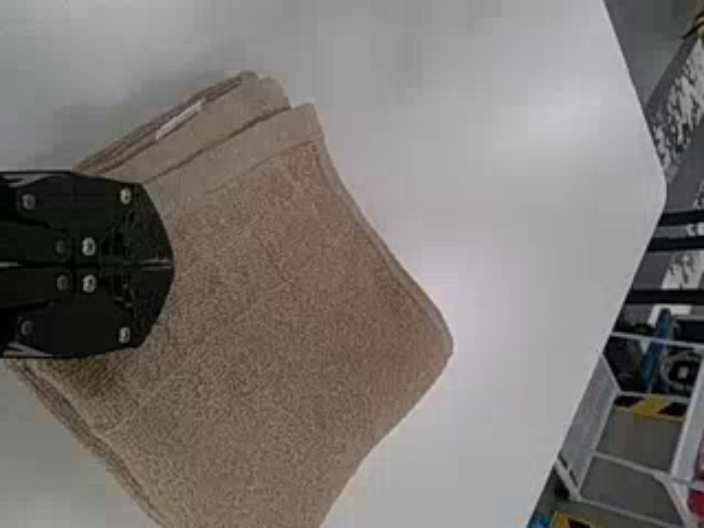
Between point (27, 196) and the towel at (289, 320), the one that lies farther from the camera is the towel at (289, 320).
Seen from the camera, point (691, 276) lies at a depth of 119.0 inches.
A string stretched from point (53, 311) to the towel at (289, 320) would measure 4.3 inches.
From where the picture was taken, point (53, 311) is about 5.3 inches away.
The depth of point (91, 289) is 5.9 inches.
